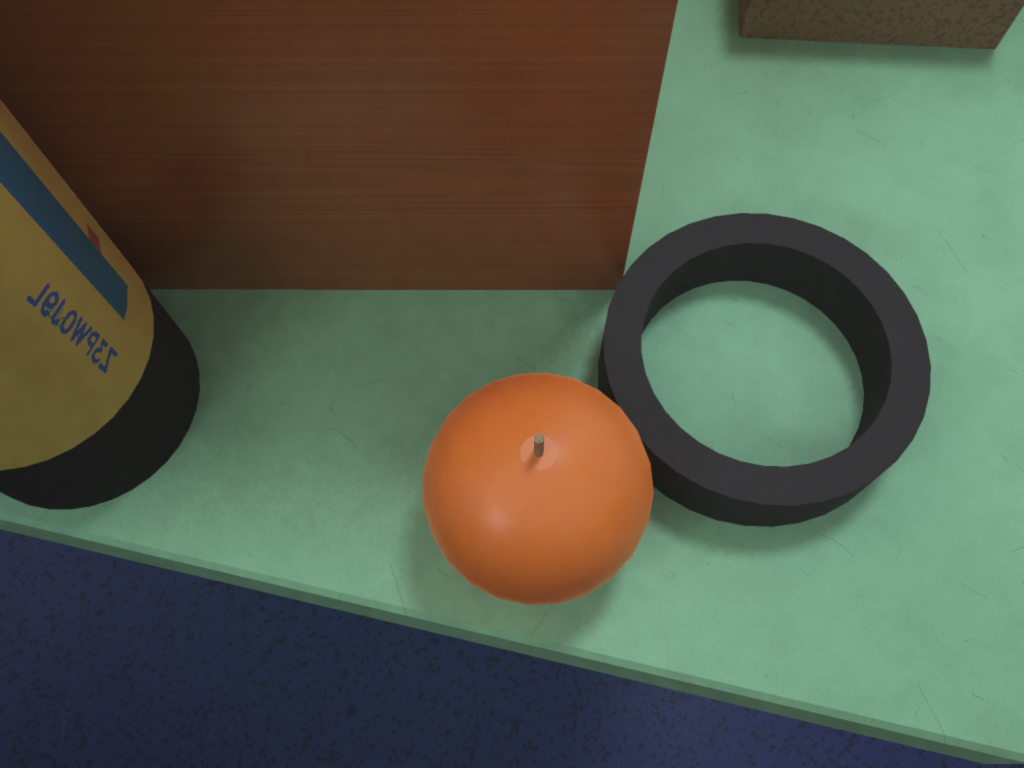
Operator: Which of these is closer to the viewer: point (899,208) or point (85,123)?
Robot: point (85,123)
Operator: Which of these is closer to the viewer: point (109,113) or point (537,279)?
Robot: point (109,113)
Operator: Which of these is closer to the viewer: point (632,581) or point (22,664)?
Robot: point (632,581)
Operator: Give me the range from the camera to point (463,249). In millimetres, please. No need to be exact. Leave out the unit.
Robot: 282
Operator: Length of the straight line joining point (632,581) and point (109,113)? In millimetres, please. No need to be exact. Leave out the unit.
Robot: 194
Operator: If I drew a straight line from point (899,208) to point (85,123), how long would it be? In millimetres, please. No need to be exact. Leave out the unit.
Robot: 266
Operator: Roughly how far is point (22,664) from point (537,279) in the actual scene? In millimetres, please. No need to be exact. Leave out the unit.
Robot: 1122
